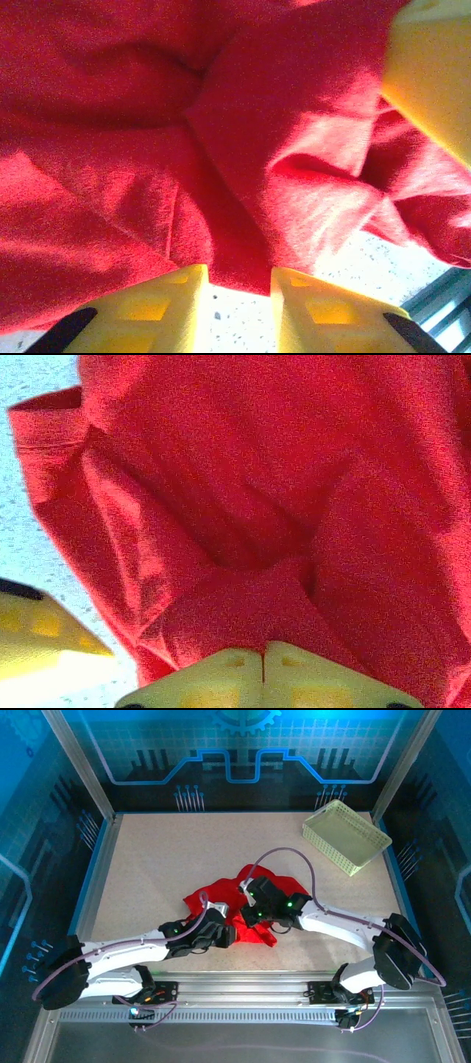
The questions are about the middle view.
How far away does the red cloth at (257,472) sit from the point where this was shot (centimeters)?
about 17.0 cm
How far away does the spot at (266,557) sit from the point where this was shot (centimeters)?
about 16.7 cm
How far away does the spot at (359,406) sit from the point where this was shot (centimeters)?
about 13.8 cm
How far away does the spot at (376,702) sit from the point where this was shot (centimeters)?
about 6.3 cm
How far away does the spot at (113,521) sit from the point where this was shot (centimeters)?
about 19.7 cm
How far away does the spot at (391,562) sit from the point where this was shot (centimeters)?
about 12.3 cm
